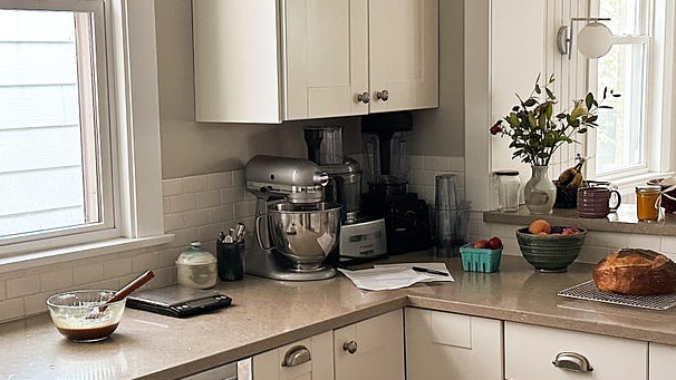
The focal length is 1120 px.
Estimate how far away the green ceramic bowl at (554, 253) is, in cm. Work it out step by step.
Edges: (517, 242), (585, 240)
Actual size: about 20.2 cm
Apparent size = sqrt((585 - 517)^2 + (242 - 240)^2) = 68 px
Depth = focal length * actual size / apparent size = 1120 * 20.2 / 68 = 332.7 cm
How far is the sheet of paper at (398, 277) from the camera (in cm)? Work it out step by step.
Edges: (350, 281), (449, 271)
Actual size: about 29.0 cm
Apparent size = sqrt((449 - 350)^2 + (281 - 271)^2) = 100 px
Depth = focal length * actual size / apparent size = 1120 * 29.0 / 100 = 324.8 cm
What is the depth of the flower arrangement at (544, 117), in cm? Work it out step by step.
Edges: (523, 164), (607, 87)
Actual size: about 35.8 cm
Apparent size = sqrt((607 - 523)^2 + (164 - 87)^2) = 114 px
Depth = focal length * actual size / apparent size = 1120 * 35.8 / 114 = 351.7 cm
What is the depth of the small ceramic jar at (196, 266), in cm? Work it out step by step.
Edges: (196, 242), (196, 289)
Actual size: about 13.5 cm
Apparent size = 289 - 242 = 47 px
Depth = focal length * actual size / apparent size = 1120 * 13.5 / 47 = 321.7 cm
